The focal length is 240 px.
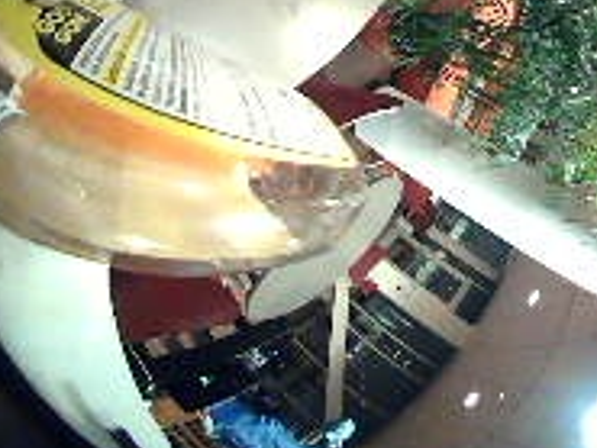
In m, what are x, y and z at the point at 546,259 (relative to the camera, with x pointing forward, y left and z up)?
(1.018, -1.321, -0.393)

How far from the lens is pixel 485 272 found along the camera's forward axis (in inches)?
190.02

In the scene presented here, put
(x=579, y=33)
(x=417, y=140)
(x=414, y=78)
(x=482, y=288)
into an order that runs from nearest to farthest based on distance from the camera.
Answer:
(x=579, y=33) → (x=417, y=140) → (x=414, y=78) → (x=482, y=288)

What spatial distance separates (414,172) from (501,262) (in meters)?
5.008

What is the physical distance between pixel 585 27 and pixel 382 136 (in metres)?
1.289

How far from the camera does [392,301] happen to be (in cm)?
567.2

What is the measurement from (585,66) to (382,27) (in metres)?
0.982

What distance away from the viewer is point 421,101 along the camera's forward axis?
1.638m

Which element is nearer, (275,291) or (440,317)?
(275,291)

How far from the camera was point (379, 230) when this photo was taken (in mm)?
1491

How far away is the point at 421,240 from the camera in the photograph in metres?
5.662

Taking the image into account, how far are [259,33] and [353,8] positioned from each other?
17.4 cm

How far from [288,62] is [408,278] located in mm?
5733

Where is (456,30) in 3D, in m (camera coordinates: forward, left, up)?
(0.698, -0.711, 0.831)

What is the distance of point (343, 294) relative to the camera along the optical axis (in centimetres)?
475.1

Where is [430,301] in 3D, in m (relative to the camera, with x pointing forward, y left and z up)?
(5.155, -2.670, -1.925)

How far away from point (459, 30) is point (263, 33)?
1077 millimetres

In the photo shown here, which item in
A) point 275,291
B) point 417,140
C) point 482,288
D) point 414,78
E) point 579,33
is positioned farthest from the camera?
point 482,288

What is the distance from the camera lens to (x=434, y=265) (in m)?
5.467

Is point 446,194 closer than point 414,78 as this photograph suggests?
Yes

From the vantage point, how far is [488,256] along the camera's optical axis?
16.058 feet

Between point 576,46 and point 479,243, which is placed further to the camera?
point 479,243

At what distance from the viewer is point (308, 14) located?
0.257 metres
